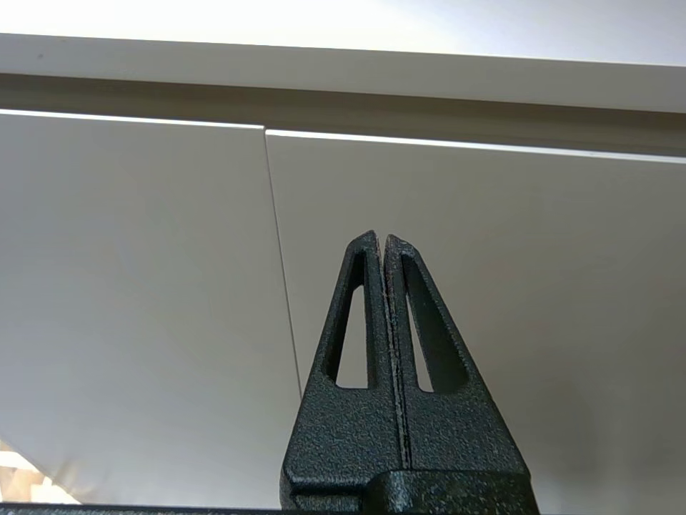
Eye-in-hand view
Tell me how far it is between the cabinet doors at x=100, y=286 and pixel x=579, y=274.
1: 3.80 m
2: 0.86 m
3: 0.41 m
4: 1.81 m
3
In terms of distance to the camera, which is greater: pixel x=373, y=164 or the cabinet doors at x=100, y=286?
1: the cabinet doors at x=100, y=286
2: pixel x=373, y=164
1
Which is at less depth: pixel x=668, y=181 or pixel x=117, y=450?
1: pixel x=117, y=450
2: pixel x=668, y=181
2
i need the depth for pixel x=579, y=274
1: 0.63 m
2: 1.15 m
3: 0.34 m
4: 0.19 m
3
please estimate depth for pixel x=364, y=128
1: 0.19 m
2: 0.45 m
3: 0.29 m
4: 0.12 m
3
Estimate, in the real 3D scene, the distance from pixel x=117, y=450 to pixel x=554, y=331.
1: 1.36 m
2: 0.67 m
2
